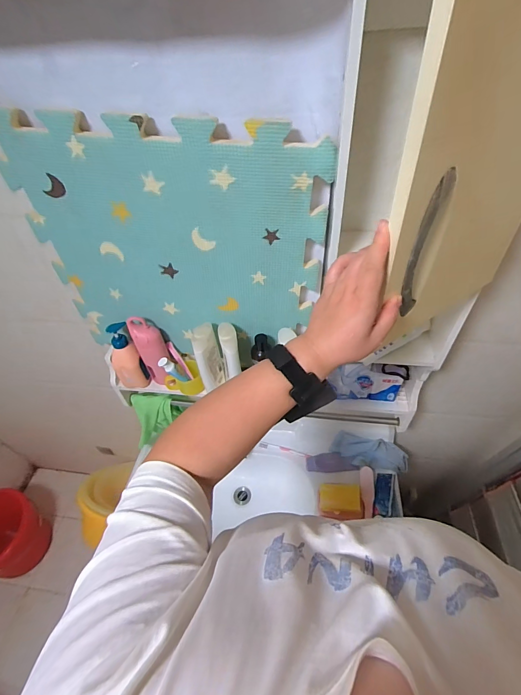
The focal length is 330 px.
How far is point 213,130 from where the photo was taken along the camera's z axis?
0.466m

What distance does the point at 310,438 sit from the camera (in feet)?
3.627

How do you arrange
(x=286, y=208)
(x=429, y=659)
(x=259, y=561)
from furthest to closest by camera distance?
(x=286, y=208) → (x=259, y=561) → (x=429, y=659)

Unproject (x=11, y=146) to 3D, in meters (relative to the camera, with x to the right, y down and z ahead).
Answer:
(-0.382, -0.308, 0.502)

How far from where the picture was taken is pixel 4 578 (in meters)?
1.560

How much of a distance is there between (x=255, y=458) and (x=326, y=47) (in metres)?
1.029

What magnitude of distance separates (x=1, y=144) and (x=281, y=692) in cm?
71.6

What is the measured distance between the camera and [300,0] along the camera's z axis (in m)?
0.380

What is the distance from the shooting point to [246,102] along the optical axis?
0.465 meters

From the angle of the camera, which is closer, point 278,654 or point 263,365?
point 278,654

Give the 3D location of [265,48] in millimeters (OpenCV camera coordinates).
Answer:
(7, -382, 419)

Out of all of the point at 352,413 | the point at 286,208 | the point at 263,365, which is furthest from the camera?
the point at 352,413

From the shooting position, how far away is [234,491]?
111.4 cm

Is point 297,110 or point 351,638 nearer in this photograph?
point 351,638

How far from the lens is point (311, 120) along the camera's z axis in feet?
1.544

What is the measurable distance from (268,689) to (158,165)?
588mm

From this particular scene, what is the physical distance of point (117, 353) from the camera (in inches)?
32.26

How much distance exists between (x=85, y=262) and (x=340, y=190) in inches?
20.97

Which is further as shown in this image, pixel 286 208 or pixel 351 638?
pixel 286 208

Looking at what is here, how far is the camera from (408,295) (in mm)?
370

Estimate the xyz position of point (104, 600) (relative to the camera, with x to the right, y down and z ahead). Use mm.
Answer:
(-99, 161, 208)

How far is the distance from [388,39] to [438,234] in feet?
0.667

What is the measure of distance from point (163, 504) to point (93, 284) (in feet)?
1.976
